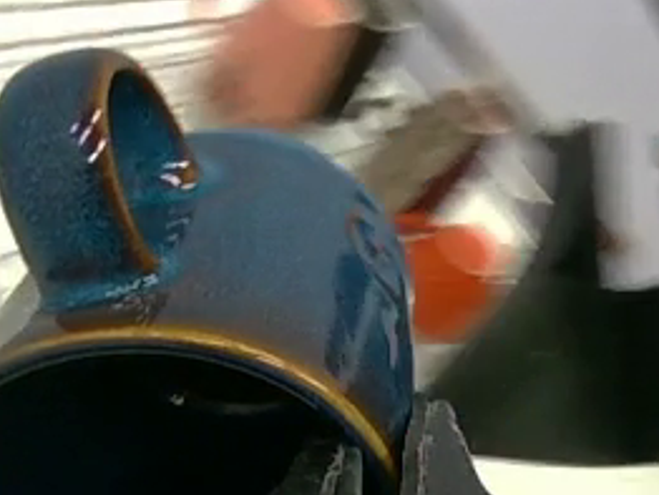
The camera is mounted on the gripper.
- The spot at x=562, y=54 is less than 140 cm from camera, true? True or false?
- true
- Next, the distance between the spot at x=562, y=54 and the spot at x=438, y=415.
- 67.3 cm
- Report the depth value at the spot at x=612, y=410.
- 25.6 cm
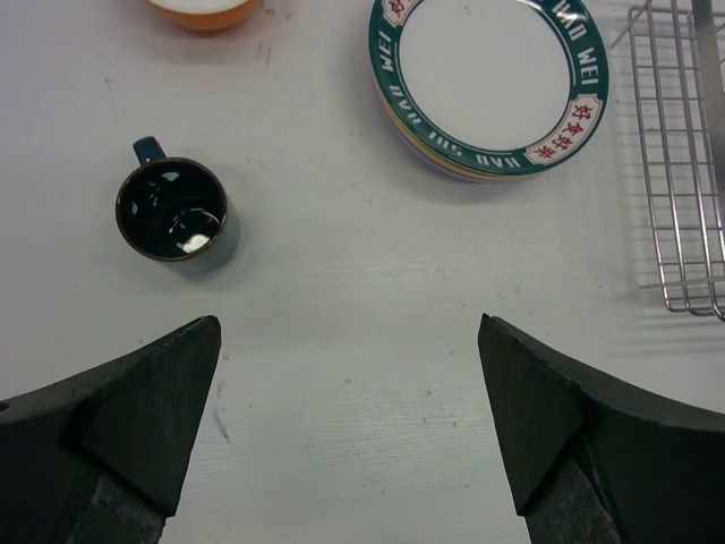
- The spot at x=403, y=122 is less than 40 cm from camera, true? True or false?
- true
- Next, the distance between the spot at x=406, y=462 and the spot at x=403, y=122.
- 25.3 cm
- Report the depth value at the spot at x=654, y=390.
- 37.9 cm
